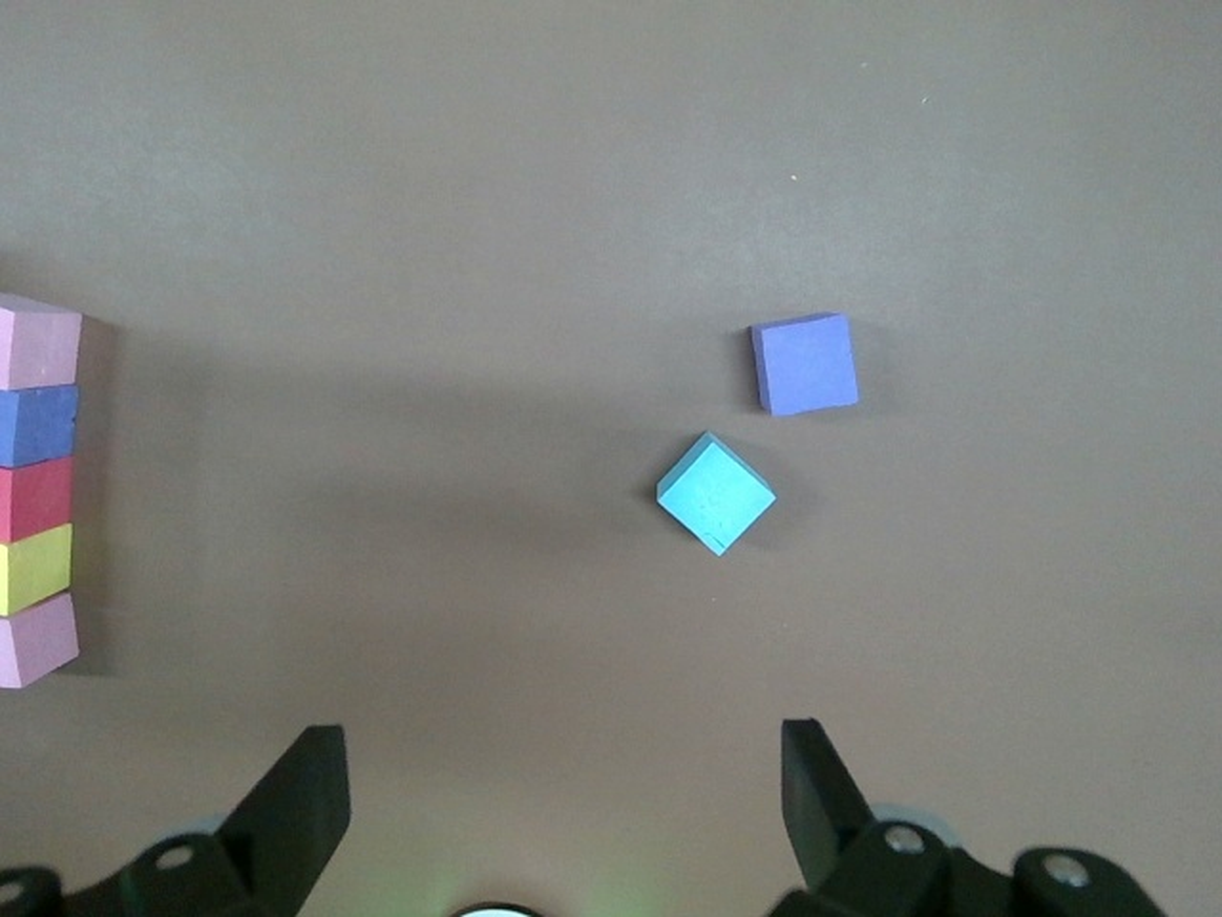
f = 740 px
the light blue block located at column 711, row 491 span across - 0.066 m
the purple block located at column 804, row 354 width, estimated - 0.065 m
camera-nearest of the purple block located at column 804, row 354 and the light pink block located at column 41, row 635 - the purple block
true distance the purple block located at column 804, row 354 to the light pink block located at column 41, row 635 - 0.646 m
